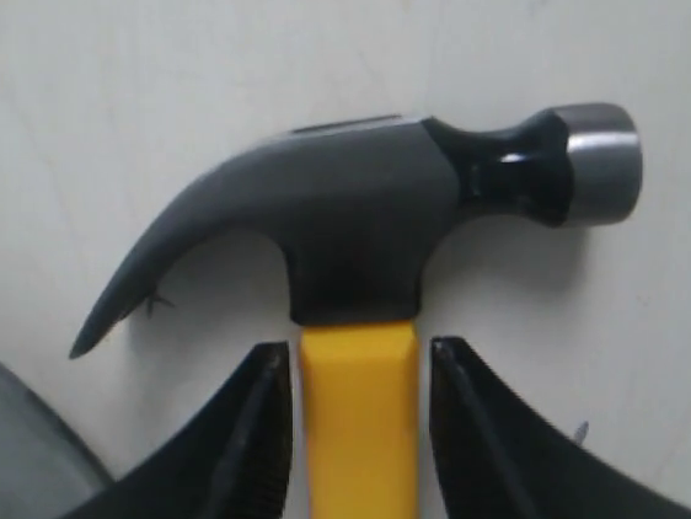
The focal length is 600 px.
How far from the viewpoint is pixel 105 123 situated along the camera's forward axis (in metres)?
0.125

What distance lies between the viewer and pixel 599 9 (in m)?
0.115

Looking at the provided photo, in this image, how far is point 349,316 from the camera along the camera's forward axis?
4.53 inches

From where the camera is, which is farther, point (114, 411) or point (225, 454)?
point (114, 411)

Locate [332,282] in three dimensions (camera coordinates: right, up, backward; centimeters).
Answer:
(-0.2, -0.4, -11.2)

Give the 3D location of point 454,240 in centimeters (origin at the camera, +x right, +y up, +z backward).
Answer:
(2.4, 0.4, -13.1)

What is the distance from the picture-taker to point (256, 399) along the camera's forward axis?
0.099m

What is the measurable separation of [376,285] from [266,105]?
4.4 cm

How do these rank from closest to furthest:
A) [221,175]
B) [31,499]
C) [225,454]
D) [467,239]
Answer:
[225,454] < [221,175] < [467,239] < [31,499]

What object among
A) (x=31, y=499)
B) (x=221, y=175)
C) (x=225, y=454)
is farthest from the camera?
(x=31, y=499)

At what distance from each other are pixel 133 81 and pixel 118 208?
27 mm

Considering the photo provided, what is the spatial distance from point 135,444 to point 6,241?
0.056 m

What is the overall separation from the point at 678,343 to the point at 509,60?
0.074 meters

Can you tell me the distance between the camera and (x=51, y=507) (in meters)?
0.153

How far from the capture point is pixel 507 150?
4.26 inches

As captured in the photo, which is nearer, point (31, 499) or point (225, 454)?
point (225, 454)

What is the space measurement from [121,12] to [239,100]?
28 millimetres

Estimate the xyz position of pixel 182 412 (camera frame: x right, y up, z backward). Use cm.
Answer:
(-3.8, -3.6, -14.6)

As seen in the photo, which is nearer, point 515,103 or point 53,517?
point 515,103

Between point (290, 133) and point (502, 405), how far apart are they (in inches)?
2.48

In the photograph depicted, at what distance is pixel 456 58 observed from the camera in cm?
11.9

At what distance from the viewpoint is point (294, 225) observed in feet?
0.350

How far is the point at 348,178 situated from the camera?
0.104 m
